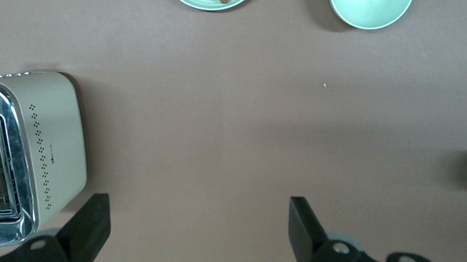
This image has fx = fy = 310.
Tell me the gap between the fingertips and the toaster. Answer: 37.3 centimetres
